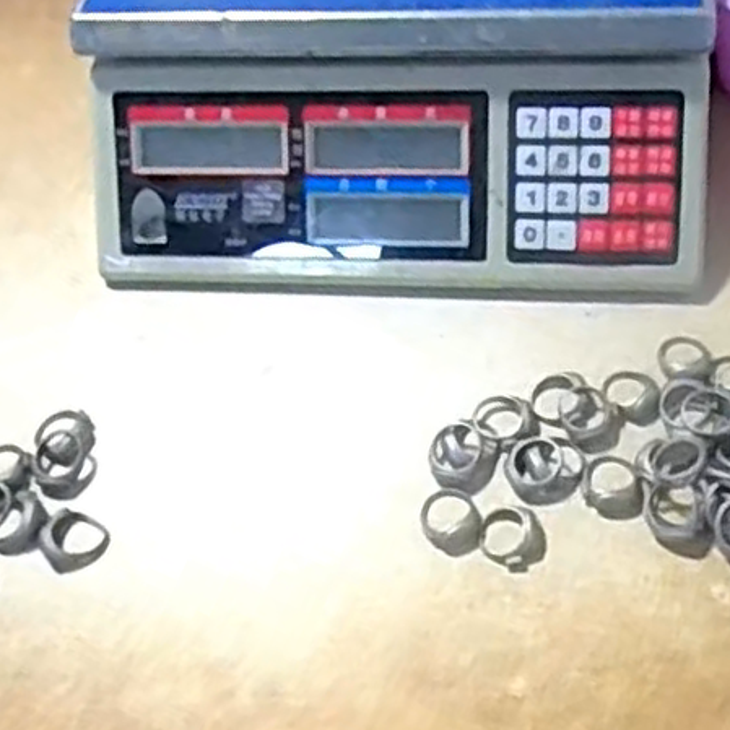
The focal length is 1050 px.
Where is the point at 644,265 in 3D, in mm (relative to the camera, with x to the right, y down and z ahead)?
(124, -44, 458)

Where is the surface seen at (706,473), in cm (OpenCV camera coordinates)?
(13.2, 4.2, 40.3)

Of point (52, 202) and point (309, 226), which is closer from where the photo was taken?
point (309, 226)

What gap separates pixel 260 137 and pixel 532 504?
0.674ft

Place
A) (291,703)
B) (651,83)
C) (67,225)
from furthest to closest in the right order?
1. (67,225)
2. (651,83)
3. (291,703)

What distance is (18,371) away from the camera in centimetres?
48.9

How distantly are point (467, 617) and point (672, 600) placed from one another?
3.02 inches

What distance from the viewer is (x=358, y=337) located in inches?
18.75

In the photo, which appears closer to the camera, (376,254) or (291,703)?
(291,703)

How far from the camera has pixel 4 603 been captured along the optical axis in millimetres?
435

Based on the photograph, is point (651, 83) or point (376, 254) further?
point (376, 254)

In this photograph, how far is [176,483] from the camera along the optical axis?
0.451m

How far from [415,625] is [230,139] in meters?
0.232

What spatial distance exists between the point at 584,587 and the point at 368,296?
0.167 metres

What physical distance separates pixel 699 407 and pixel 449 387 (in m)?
0.104

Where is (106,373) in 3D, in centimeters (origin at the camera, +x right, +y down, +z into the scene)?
(-11.6, 0.3, 48.3)

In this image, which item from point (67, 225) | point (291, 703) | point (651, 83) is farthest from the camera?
point (67, 225)

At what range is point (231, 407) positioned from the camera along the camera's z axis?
1.519 ft

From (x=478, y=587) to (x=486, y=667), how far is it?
0.099 ft

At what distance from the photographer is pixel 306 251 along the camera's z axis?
0.487 meters

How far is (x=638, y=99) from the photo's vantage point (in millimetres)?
441

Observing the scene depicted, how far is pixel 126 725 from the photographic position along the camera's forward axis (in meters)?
0.399

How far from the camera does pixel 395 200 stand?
1.550 ft
